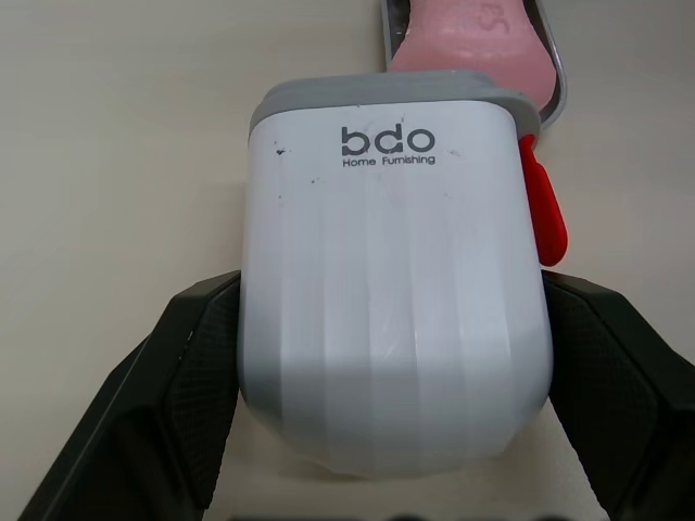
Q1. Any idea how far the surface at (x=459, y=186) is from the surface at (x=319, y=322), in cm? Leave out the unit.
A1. 3.7

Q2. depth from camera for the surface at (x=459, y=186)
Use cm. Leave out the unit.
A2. 8.1

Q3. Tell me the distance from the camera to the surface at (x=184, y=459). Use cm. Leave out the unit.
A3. 6.4

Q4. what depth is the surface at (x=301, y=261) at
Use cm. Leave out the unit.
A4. 7.6

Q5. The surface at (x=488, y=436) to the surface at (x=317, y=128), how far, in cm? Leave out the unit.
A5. 6.5

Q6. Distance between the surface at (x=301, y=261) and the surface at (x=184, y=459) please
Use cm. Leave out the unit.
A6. 3.7

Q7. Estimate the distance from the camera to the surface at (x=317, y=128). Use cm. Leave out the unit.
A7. 8.6

